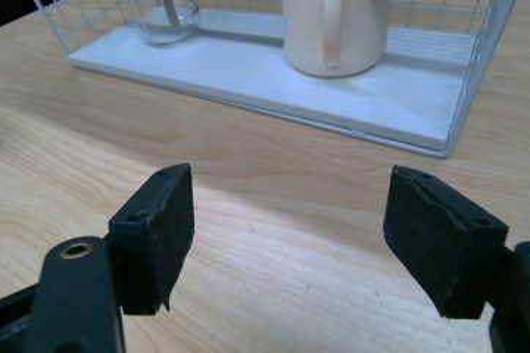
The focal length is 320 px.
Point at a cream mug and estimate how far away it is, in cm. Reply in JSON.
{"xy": [336, 28], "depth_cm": 20.1}
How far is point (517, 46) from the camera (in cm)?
28.7
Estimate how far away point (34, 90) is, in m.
0.348
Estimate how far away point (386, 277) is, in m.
0.160
